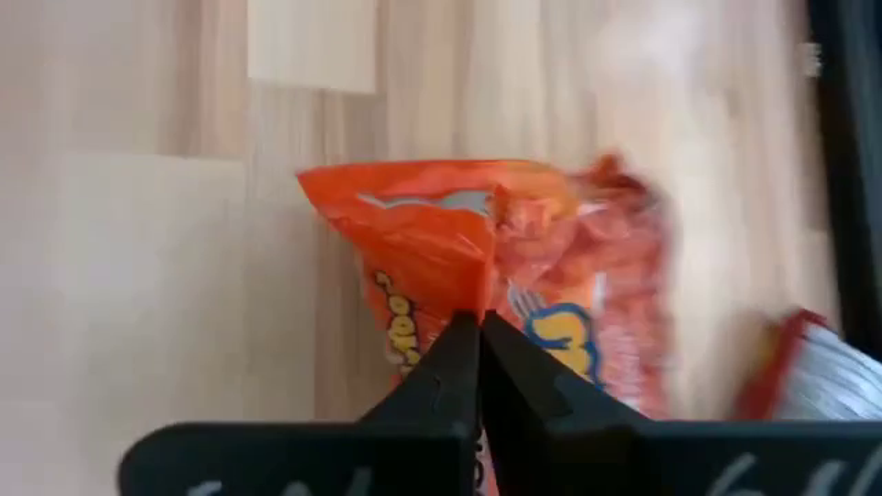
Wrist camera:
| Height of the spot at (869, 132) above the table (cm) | 1.9 |
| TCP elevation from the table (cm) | 4.7 |
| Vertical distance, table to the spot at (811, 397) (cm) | 2.7 |
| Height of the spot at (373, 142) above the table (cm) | 0.0 |
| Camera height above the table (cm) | 14.7 |
